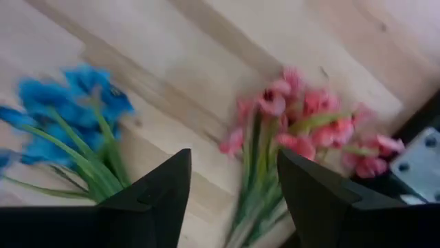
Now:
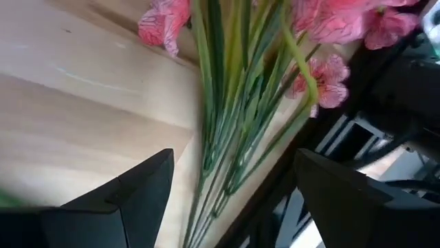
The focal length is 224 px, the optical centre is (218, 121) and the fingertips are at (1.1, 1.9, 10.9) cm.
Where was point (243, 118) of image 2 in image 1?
[263, 197]
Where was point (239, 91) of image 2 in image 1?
[263, 181]
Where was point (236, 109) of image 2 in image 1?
[260, 191]
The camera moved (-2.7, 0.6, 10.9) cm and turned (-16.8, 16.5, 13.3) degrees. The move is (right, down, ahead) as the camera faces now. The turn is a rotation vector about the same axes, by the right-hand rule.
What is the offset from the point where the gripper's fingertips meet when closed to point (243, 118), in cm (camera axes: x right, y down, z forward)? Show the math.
In image 1: (263, 197)
Lens distortion: small
Corrected for the turn = (263, 197) rotated by (16.8, -16.5, -13.3) degrees = (205, 124)
Parallax in x = 205 − 243 = -38 px
Pixels from centre = 205 − 218 = -13 px
Depth = (focal length × move right − pixels from centre × move ahead) ÷ parallax = (224 × (-2.7) − (-13) × 10.9) ÷ (-38) = (-604.8 − (-141.7)) ÷ (-38) = -463.1 ÷ (-38) = 12.2 cm
Right of the camera = (x − centre x) × depth ÷ focal length = (243 − 218) × 12.2 ÷ 224 = 1.4 cm
Down from the camera = (y − centre y) × depth ÷ focal length = (118 − 121) × 12.2 ÷ 224 = -0.2 cm
Offset = (right, down, depth) − fingertips = (1.4, -0.2, 12.2) − (1.1, 1.9, 10.9) = (0.3, -2.1, 1.3) cm
Would the fingertips close on that exact spot? no
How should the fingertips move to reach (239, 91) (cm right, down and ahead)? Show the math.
In image 1: (263, 181)
Lens distortion: small
Corrected for the turn = (263, 181) rotated by (16.8, -16.5, -13.3) degrees = (202, 110)
Parallax in x = 202 − 239 = -37 px
Pixels from centre = 202 − 218 = -16 px
Depth = (focal length × move right − pixels from centre × move ahead) ÷ parallax = (224 × (-2.7) − (-16) × 10.9) ÷ (-37) = (-604.8 − (-174.4)) ÷ (-37) = -430.4 ÷ (-37) = 11.6 cm
Right of the camera = (x − centre x) × depth ÷ focal length = (239 − 218) × 11.6 ÷ 224 = 1.1 cm
Down from the camera = (y − centre y) × depth ÷ focal length = (91 − 121) × 11.6 ÷ 224 = -1.6 cm
Offset = (right, down, depth) − fingertips = (1.1, -1.6, 11.6) − (1.1, 1.9, 10.9) = (0.0, -3.5, 0.7) cm
Would the fingertips close on that exact spot? no
